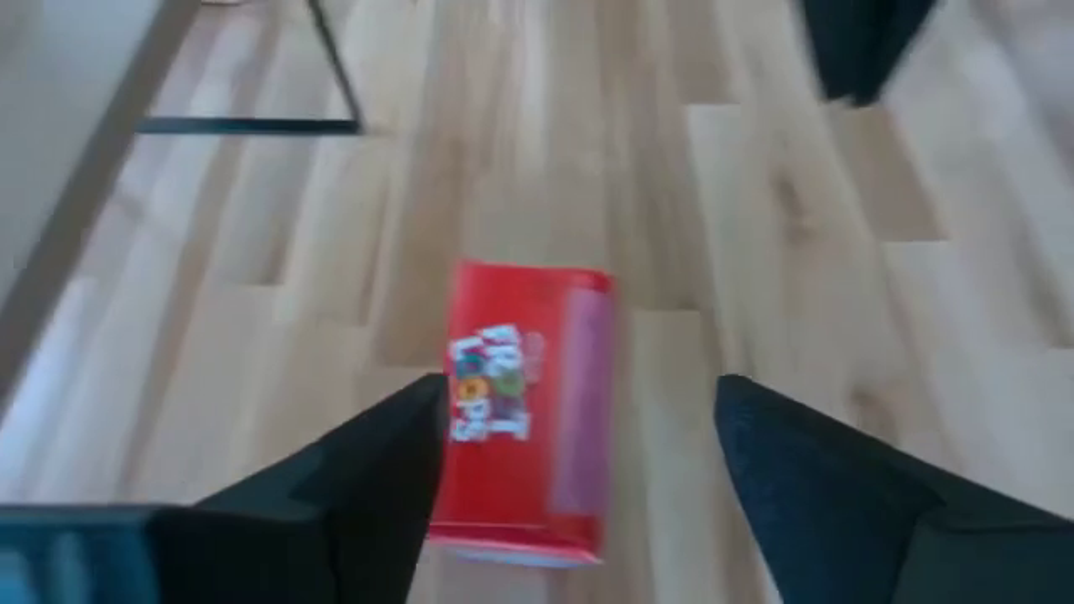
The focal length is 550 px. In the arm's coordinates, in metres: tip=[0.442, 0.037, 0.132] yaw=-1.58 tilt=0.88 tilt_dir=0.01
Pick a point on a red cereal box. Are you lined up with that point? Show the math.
Red cereal box: at (527, 361)
Where the gripper would land if lowered vertically: (586, 426)
Error right in the picture ≈ -0.013 m
Error up in the picture ≈ 0.016 m
Picture right, in the arm's axes = (cos(yaw), sin(yaw)) = (cos(-1.58), sin(-1.58)) = (-0.009, -1.000)
Picture up, in the arm's axes = (-sin(yaw), cos(yaw)) = (1.000, -0.009)
Move = error right · picture right + error up · picture up = -0.013 · (-0.009, -1.000) + 0.016 · (1.000, -0.009) = (0.016, 0.013) m
Target = tip + move = (0.442, 0.037) + (0.016, 0.013) = (0.458, 0.050) m
Length of the move = √(0.016² + 0.013²) = 0.021 m
Lined up (within 0.02 m)? 0.021 ≥ 0.02, so no
